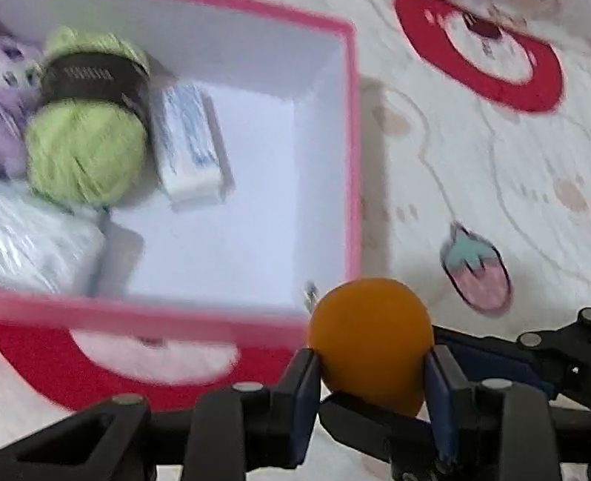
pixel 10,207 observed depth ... 0.316m
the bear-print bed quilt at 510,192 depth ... 0.503m
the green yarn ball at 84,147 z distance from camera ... 0.319m
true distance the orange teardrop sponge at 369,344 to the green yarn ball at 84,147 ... 0.244m
